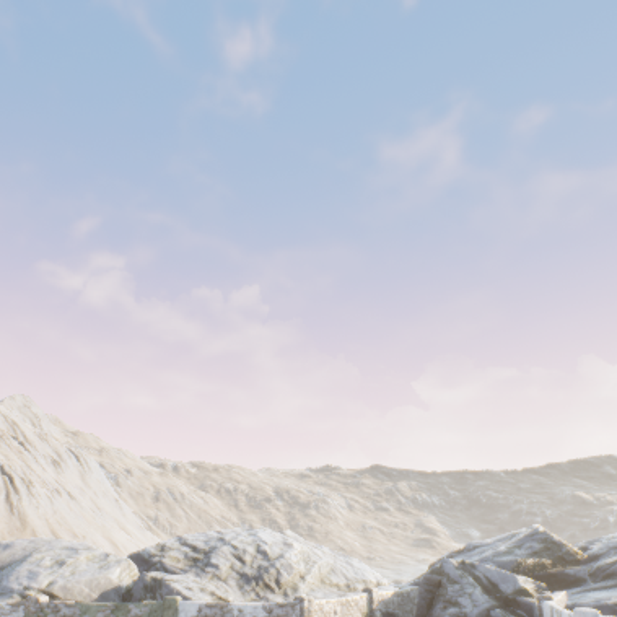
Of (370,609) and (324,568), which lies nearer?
(370,609)

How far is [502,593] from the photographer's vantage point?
25.8 meters

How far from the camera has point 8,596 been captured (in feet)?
76.0

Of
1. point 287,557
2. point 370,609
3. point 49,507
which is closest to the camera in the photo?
point 370,609

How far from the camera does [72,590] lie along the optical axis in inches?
959

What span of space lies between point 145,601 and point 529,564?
76.4ft

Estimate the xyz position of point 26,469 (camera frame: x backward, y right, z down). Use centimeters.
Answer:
(-5752, -3215, 1876)

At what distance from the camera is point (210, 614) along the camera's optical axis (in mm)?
21810

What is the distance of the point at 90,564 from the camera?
2675cm

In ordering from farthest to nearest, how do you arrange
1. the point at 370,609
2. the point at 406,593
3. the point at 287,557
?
the point at 287,557 > the point at 406,593 > the point at 370,609

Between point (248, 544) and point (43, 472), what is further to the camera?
point (43, 472)

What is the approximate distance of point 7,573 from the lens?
2505 cm

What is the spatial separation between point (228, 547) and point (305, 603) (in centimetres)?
1172

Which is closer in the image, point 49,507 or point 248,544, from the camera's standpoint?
point 248,544

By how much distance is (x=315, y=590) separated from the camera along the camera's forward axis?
97.7ft

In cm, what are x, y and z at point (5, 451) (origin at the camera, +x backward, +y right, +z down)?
(-5844, -3495, 1692)

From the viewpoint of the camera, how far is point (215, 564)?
29639 mm

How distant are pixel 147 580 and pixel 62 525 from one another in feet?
107

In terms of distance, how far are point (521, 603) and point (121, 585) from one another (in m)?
20.9

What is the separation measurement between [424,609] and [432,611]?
2.57 ft

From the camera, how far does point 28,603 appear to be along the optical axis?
22110mm

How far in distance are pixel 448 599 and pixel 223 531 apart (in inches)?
682

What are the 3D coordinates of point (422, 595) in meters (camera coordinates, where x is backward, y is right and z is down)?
(-28.48, 6.67, 16.89)
